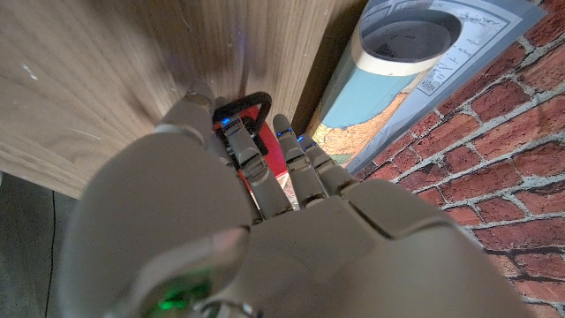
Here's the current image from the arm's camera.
The distance between the lens and point x=251, y=49 is 17.1 cm.
Between point x=487, y=51 and point x=73, y=141, the one closer to the camera is point x=73, y=141.
The z-distance from the camera to point x=88, y=29 is 10.6 cm.
